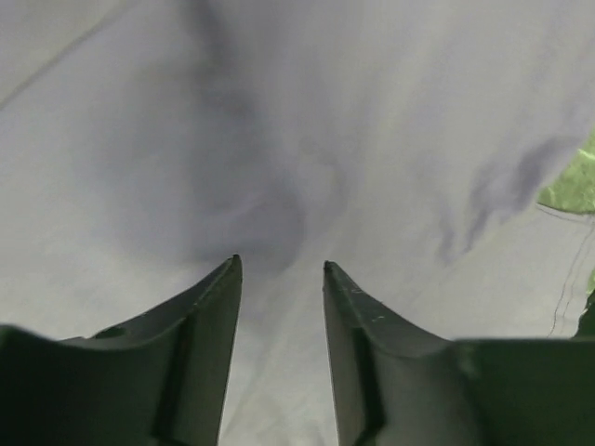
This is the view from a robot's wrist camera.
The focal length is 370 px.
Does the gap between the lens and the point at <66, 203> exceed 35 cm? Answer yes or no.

no

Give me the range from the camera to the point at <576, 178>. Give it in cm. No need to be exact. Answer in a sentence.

From where the picture was taken, the point at <576, 178> is about 22 cm away.

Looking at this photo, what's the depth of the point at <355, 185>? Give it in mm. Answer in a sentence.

The camera sees the point at <355, 185> at a depth of 185 mm.

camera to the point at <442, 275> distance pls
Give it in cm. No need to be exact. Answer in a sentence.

Along the camera's viewing axis, the point at <442, 275> is 22 cm out.

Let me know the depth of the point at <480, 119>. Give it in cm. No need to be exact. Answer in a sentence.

Along the camera's viewing axis, the point at <480, 119> is 19 cm out.

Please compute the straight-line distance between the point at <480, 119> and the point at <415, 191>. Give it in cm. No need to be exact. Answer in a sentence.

A straight line from the point at <480, 119> to the point at <415, 191> would be 5 cm long.

